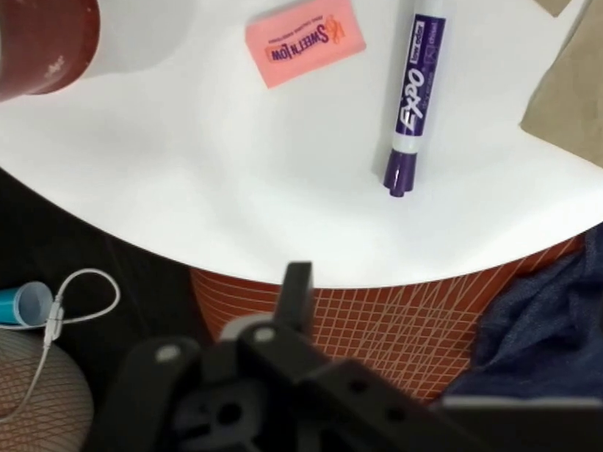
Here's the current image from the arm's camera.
Depth reading at the round white table at [234, 197]? Round it.
Answer:
34 centimeters
Could you figure out which of the surface at [67, 127] and the surface at [324, 422] is farther away?
Answer:
the surface at [67, 127]
Can you see whether the surface at [484, 238] or the surface at [541, 367] is farther from the camera?
Answer:
the surface at [541, 367]
What is the true 3D distance from the surface at [23, 437] to the round white table at [234, 197]? Round it.
Answer:
104 centimeters
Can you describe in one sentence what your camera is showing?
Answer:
I'm looking down at a white table with a curved edge that holds a marker, a sweetener packet, part of a reddish-brown container and some brown paper-like pieces, with my dark gripper at the bottom and an orange-red mesh-patterned surface below the table.
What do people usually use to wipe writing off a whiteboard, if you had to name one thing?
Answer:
A dry eraser
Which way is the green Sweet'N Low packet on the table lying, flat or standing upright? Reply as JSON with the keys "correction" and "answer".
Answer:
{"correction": "The Sweet'N Low packet is pink, not green.", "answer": "flat"}
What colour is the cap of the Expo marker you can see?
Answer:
Dark purple
